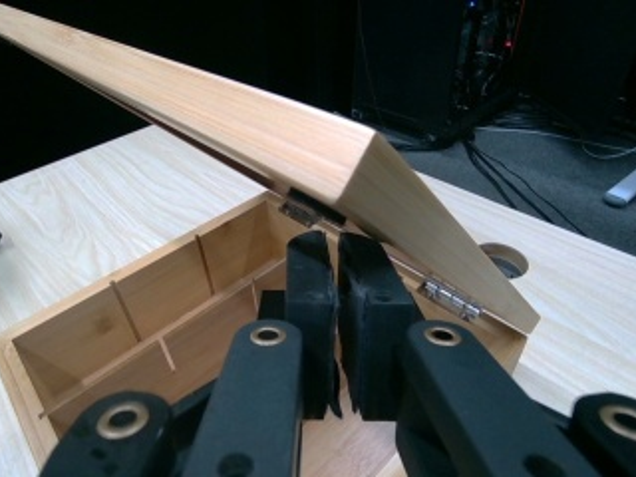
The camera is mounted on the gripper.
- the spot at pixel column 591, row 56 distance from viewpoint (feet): 6.2
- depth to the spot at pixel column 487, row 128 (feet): 6.9
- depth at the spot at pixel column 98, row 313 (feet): 1.0
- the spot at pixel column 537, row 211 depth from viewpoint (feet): 5.2
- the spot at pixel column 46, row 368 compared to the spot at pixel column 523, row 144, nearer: spot at pixel column 46, row 368
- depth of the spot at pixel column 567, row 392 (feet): 1.0
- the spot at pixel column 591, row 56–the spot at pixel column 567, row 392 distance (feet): 6.8
